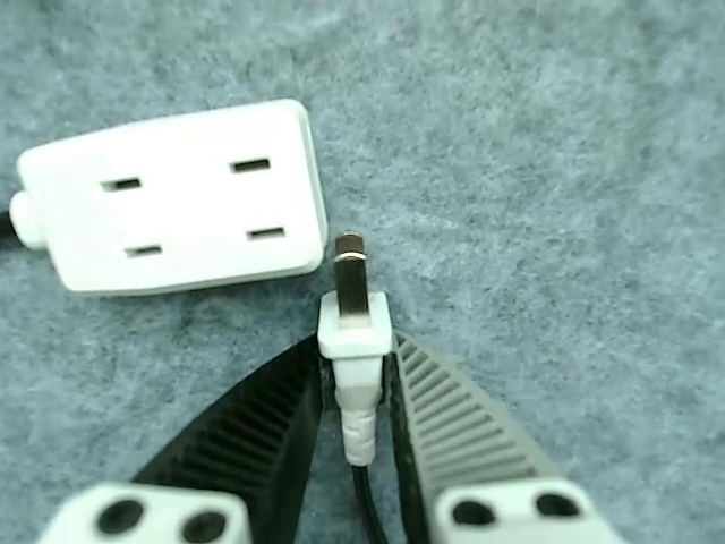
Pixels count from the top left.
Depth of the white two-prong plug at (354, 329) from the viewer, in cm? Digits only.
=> 11.1
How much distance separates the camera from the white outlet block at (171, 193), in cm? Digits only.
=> 9.4
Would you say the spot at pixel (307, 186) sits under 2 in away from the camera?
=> no
